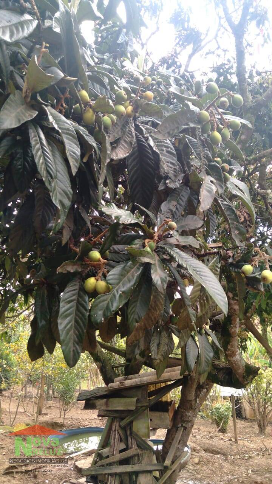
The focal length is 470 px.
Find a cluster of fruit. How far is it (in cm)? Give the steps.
Location: (217, 127)
Endpoints: (216, 84), (216, 145)
Size in the image = 145 - 84 = 61 px
Real size ≈ 19.1 cm
Distance from the camera = focal length · real size / size in the image = 470 · 19.1 / 61 = 147.2 cm
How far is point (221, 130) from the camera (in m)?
1.475
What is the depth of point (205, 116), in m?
1.419
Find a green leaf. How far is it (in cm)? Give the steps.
Location: (73, 320)
Endpoints: (70, 367), (76, 277)
Size in the image = √((76 - 70)² + (367 - 277)²) = 90 px
Real size ≈ 24.6 cm
Distance from the camera = focal length · real size / size in the image = 470 · 24.6 / 90 = 128.5 cm
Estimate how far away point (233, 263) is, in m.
1.449
